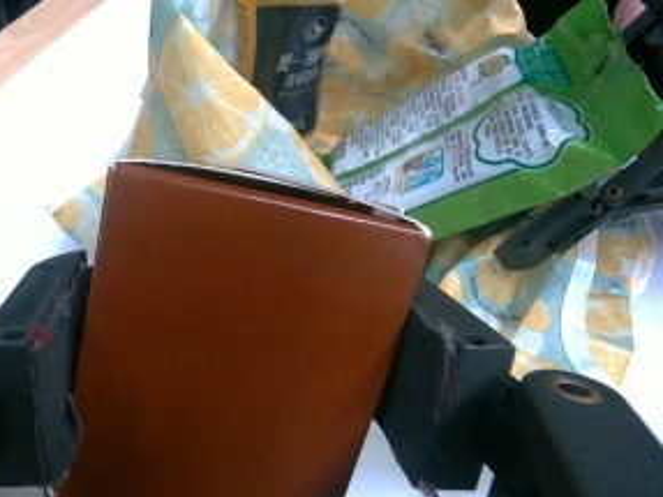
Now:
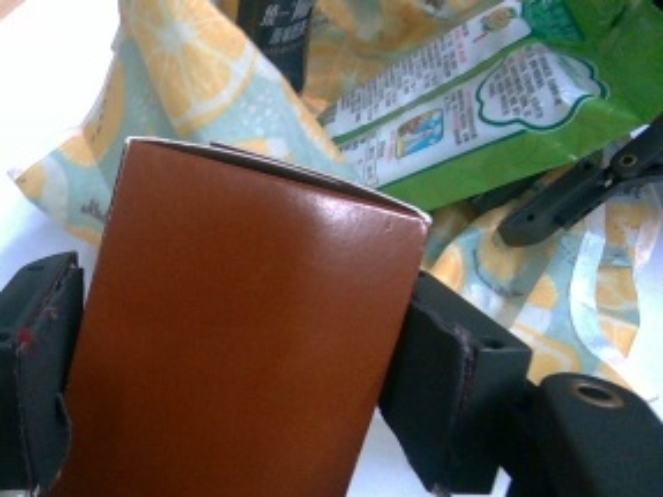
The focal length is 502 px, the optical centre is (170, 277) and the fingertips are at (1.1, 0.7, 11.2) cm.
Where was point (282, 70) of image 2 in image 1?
[294, 117]
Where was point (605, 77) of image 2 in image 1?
[589, 121]
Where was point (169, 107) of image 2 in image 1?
[193, 153]
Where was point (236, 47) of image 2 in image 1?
[252, 103]
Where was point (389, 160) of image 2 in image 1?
[394, 195]
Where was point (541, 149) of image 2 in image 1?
[533, 185]
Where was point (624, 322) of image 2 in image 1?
[620, 348]
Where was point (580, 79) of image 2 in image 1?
[567, 122]
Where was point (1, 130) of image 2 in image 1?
[33, 164]
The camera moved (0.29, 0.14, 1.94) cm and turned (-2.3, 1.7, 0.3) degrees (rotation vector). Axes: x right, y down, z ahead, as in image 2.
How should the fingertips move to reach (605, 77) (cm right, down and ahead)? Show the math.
In image 1: (589, 121)
Lens distortion: small
Without the rotation = (589, 121) rotated by (2.3, -1.7, -0.3) degrees = (569, 101)
Parallax in x = 569 - 605 = -36 px
Pixels from centre = 569 - 170 = 399 px
Depth = (focal length * move right - pixels from centre * move ahead) / parallax = (502 * 0.29 - 399 * 1.94) / (-36) = (145.58 - 774.06) / (-36) = -628.48 / (-36) = 17.5 cm
Right of the camera = (x - centre x) * depth / focal length = (605 - 170) * 17.5 / 502 = 15.2 cm
Down from the camera = (y - centre y) * depth / focal length = (77 - 277) * 17.5 / 502 = -7.0 cm
From the fingertips = (right, down, depth) - fingertips = (15.2, -7.0, 17.5) - (1.1, 0.7, 11.2) = (14.1, -7.7, 6.3) cm
Between the fingers? no
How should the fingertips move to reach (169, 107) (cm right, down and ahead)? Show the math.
In image 1: (193, 153)
Lens distortion: small
Without the rotation = (193, 153) rotated by (2.3, -1.7, -0.3) degrees = (178, 131)
Parallax in y = 131 - 107 = 24 px
Pixels from centre = 131 - 277 = -146 px
Depth = (focal length * move down - pixels from centre * move ahead) / parallax = (502 * 0.14 - (-146) * 1.94) / 24 = (70.28 - (-283.24)) / 24 = 353.52 / 24 = 14.7 cm
Right of the camera = (x - centre x) * depth / focal length = (169 - 170) * 14.7 / 502 = 0.0 cm
Down from the camera = (y - centre y) * depth / focal length = (107 - 277) * 14.7 / 502 = -5.0 cm
From the fingertips = (right, down, depth) - fingertips = (0.0, -5.0, 14.7) - (1.1, 0.7, 11.2) = (-1.1, -5.7, 3.5) cm
Between the fingers? no
